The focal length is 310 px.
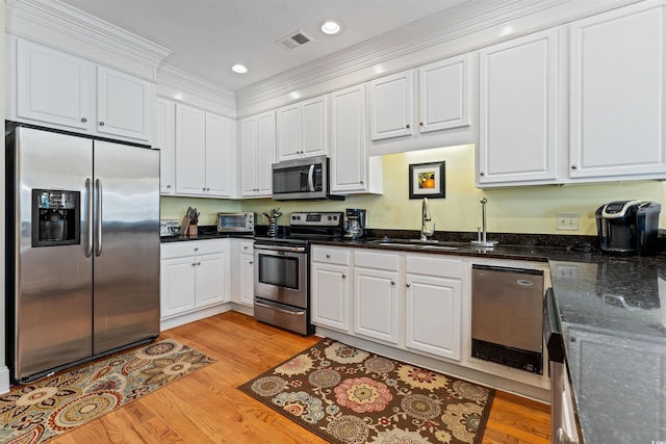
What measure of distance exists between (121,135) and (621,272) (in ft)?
11.9

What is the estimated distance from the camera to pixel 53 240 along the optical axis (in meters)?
2.26

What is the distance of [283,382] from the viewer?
2.15 metres

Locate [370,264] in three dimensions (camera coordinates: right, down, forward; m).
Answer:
(0.32, 0.36, 2.56)

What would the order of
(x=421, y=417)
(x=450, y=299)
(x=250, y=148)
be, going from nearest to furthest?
(x=421, y=417) < (x=450, y=299) < (x=250, y=148)

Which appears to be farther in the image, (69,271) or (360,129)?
(360,129)

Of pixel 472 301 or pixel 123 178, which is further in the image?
pixel 123 178

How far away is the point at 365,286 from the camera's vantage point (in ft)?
8.52

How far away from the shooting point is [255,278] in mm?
3396

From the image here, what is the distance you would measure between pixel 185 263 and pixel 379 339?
2.13m

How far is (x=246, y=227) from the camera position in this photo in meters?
3.94

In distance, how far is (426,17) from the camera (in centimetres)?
247

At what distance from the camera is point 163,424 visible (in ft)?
5.73

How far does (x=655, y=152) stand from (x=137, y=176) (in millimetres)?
3700

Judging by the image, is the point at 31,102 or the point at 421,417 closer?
the point at 421,417

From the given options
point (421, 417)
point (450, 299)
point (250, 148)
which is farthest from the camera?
point (250, 148)

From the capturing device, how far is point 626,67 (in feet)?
6.05

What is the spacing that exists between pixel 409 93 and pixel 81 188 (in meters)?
2.74

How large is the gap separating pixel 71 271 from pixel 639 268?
3546mm

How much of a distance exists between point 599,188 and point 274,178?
9.78ft

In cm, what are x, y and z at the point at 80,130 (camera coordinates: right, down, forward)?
(-209, -76, 254)

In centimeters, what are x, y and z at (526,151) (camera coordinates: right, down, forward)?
(136, -50, 215)

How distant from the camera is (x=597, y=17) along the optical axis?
192 cm
